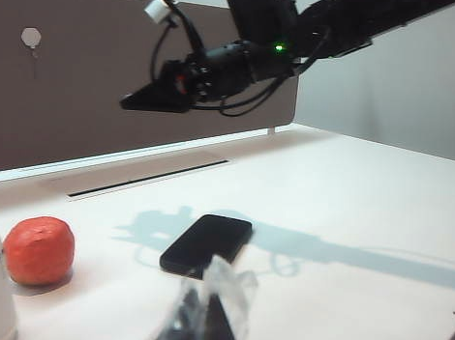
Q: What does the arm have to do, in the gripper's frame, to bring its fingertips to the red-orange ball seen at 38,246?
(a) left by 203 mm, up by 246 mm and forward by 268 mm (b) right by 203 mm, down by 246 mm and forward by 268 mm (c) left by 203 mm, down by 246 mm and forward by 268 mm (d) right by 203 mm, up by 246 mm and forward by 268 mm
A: (c) left by 203 mm, down by 246 mm and forward by 268 mm
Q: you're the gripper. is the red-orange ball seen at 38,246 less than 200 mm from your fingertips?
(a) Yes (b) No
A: (b) No
